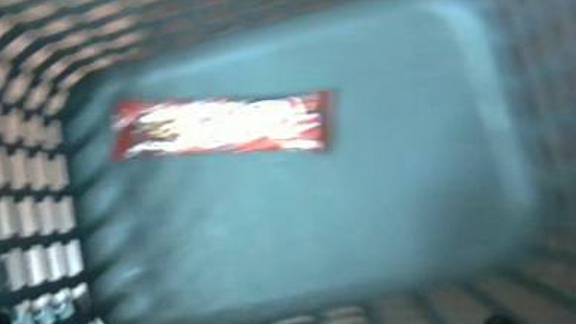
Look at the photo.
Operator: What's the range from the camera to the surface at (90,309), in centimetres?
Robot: Approximately 37.4 centimetres
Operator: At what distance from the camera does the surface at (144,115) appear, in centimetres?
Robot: Approximately 41.0 centimetres
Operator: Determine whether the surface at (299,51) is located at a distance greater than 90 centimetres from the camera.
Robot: Nope
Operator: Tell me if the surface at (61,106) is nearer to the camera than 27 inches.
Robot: Yep
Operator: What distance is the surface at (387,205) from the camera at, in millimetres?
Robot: Approximately 391 millimetres
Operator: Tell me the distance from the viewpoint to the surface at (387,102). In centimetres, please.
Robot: Approximately 40.4 centimetres
